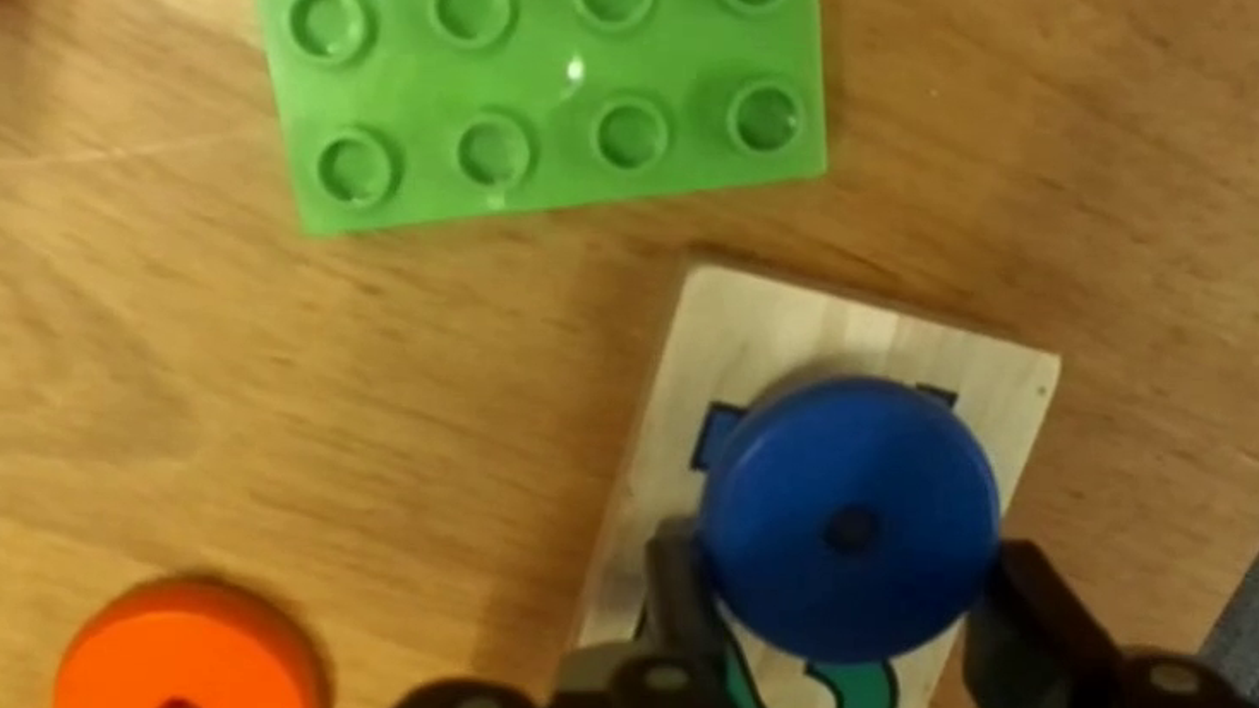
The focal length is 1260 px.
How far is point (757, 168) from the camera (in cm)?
15.3
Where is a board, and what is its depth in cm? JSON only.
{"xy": [771, 335], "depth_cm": 16.4}
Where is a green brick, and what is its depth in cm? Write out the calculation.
Position in the image: (556, 66)
Endpoints: (277, 98), (819, 34)
Apparent size = √((819 − 277)² + (98 − 34)²) = 546 px
True size ≈ 6.3 cm
Distance from the camera = focal length × true size ÷ apparent size = 1260 × 6.3 ÷ 546 = 14.5 cm
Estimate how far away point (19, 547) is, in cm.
18.5
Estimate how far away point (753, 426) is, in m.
0.16
